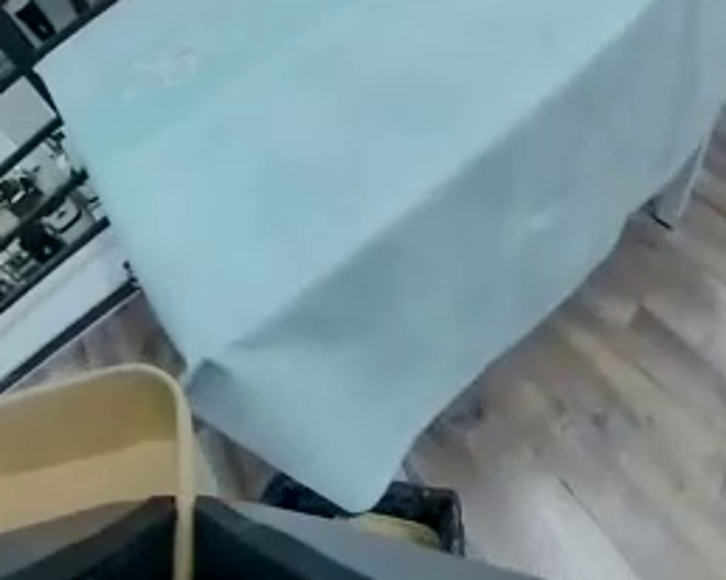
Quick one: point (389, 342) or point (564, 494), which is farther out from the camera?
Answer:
Point (564, 494) is deeper.
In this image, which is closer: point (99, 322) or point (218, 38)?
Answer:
Looks like point (218, 38).
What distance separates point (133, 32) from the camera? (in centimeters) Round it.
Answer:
About 53 cm from the camera.
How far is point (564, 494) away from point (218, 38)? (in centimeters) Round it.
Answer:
89 cm
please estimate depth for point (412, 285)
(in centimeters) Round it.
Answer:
It's 24 cm away.
